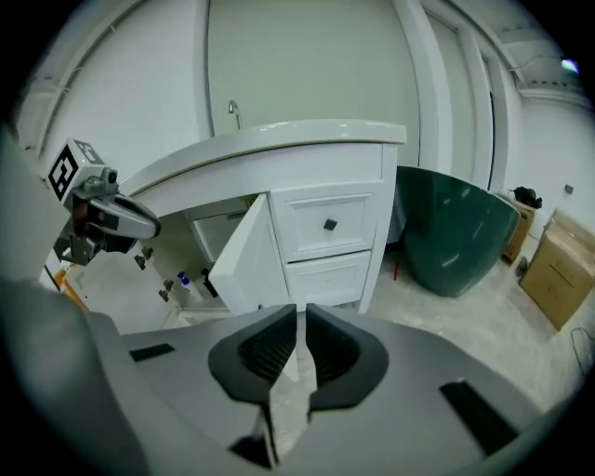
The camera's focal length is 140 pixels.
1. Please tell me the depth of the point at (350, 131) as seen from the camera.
10.4 inches
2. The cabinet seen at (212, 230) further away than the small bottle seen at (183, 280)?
yep
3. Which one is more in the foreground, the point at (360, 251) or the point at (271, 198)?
the point at (271, 198)
